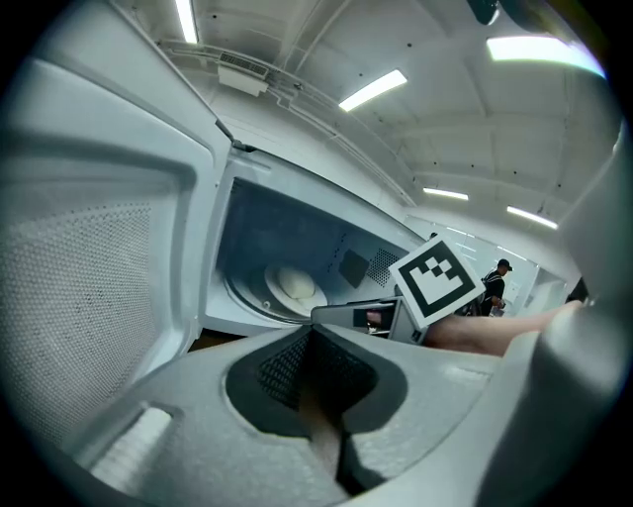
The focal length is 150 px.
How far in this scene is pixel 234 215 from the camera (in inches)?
12.88

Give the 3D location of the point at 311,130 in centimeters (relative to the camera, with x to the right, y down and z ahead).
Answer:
(-7.2, -283.0, 291.7)

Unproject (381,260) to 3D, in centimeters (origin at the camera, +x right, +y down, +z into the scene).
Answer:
(14.0, 1.9, 29.7)

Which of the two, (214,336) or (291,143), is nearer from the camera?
(214,336)

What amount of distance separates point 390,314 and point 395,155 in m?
4.769

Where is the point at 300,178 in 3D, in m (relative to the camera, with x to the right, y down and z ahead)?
(-0.015, -0.077, 0.148)

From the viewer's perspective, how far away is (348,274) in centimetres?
38.1

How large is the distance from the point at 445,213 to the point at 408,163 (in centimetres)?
190.7

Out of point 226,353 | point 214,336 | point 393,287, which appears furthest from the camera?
point 393,287

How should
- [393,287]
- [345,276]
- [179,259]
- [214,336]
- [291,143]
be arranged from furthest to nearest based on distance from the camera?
[291,143] > [345,276] > [393,287] > [214,336] > [179,259]

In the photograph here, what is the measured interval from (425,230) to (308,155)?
13.551 feet

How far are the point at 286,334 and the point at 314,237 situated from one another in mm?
382

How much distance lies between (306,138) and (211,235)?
12.563 ft

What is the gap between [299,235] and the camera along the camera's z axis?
17.58 inches

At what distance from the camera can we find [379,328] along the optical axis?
0.146m

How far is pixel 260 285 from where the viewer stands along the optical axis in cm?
27.2

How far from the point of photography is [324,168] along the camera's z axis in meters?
3.370

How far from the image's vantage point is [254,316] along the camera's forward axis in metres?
0.212

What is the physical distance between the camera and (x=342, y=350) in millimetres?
73

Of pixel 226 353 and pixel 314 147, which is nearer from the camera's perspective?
pixel 226 353

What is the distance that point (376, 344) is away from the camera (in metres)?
0.074

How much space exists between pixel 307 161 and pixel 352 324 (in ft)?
12.172

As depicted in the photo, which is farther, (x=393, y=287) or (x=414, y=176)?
(x=414, y=176)
